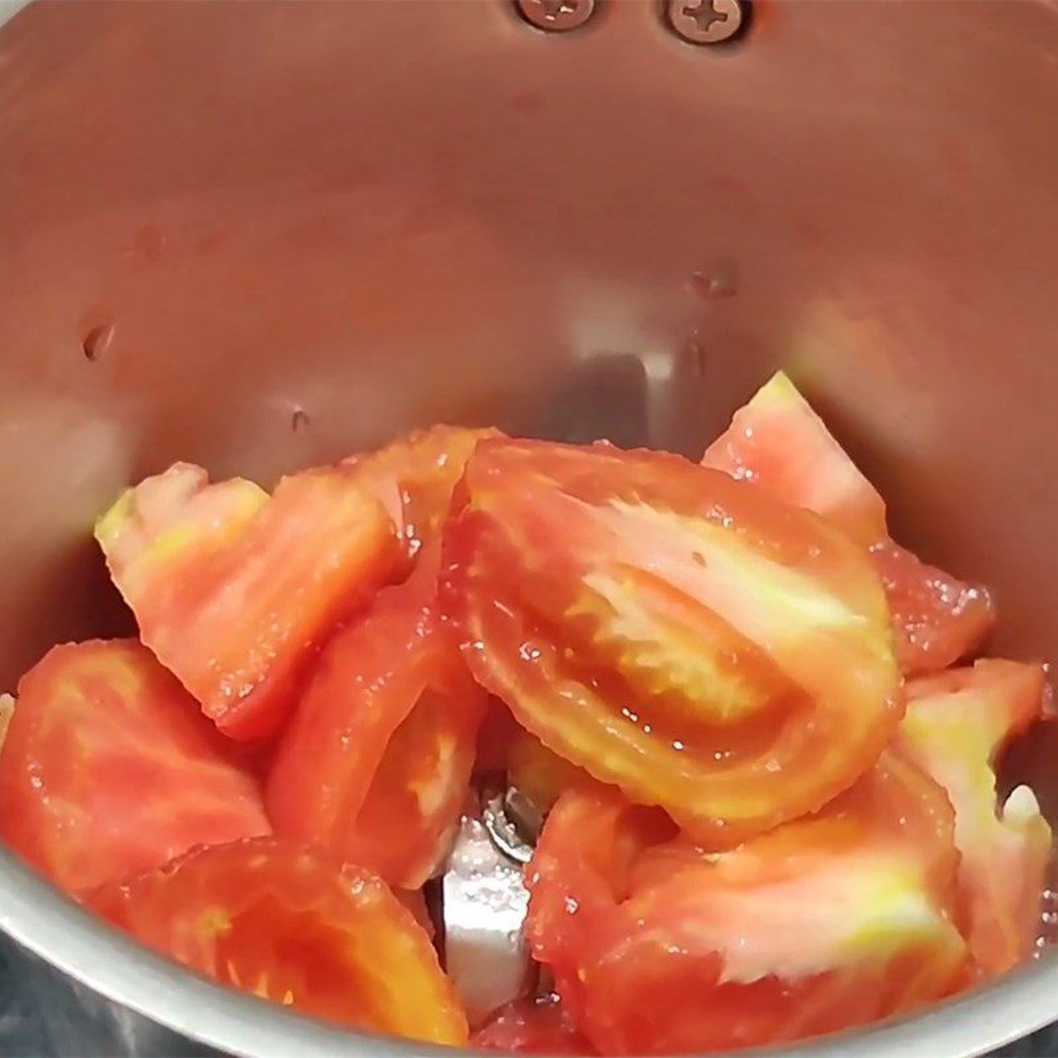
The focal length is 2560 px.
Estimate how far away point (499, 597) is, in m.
0.286
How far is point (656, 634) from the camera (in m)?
0.278
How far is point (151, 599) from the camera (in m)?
0.299
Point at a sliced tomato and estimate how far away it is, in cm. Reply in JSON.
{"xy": [673, 631], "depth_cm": 27.8}
